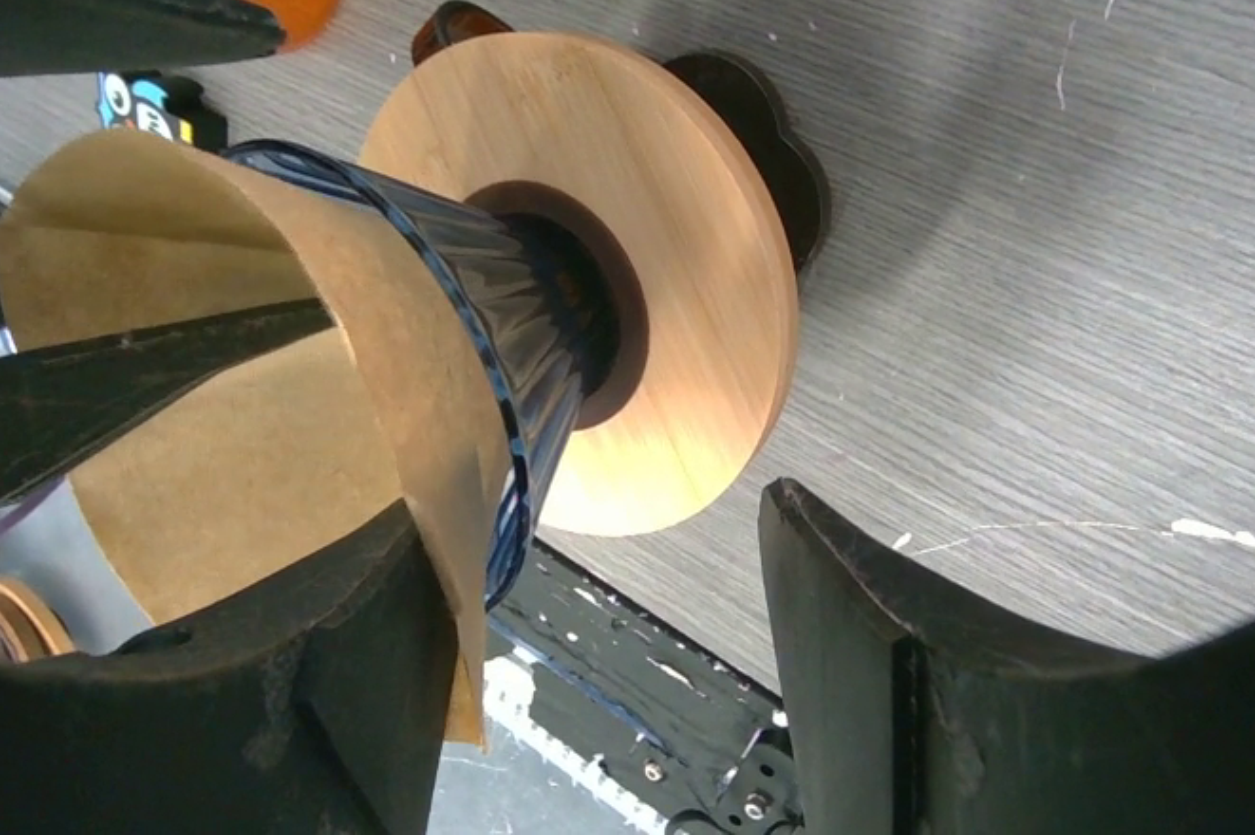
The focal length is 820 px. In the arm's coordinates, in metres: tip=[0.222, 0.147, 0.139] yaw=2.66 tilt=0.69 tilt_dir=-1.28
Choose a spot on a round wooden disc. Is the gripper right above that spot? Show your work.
Round wooden disc: at (555, 112)
Where the gripper would land: (700, 417)
Error right in the picture ≈ -0.035 m
Error up in the picture ≈ 0.062 m
Picture right, in the arm's axes = (cos(yaw), sin(yaw)) = (cos(2.66), sin(2.66)) = (-0.886, 0.463)
Picture up, in the arm's axes = (-sin(yaw), cos(yaw)) = (-0.463, -0.886)
Move = error right × picture right + error up × picture up = -0.035 × (-0.886, 0.463) + 0.062 × (-0.463, -0.886) = (0.002, -0.071) m
New position = tip + move = (0.222, 0.147) + (0.002, -0.071) = (0.224, 0.076) m
Distance to move = √(0.002² + (-0.071)²) = 0.071 m
Lined up (within 0.02 m)? 0.071 ≥ 0.02, so no
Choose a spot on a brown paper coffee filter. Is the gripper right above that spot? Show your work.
Brown paper coffee filter: at (152, 236)
Where the gripper would land: (700, 417)
Error right in the picture ≈ -0.084 m
Error up in the picture ≈ 0.042 m
Picture right, in the arm's axes = (cos(yaw), sin(yaw)) = (cos(2.66), sin(2.66)) = (-0.886, 0.463)
Picture up, in the arm's axes = (-sin(yaw), cos(yaw)) = (-0.463, -0.886)
Move = error right × picture right + error up × picture up = -0.084 × (-0.886, 0.463) + 0.042 × (-0.463, -0.886) = (0.055, -0.076) m
New position = tip + move = (0.222, 0.147) + (0.055, -0.076) = (0.277, 0.071) m
Distance to move = √(0.055² + (-0.076)²) = 0.094 m
Lined up (within 0.02 m)? 0.094 ≥ 0.02, so no
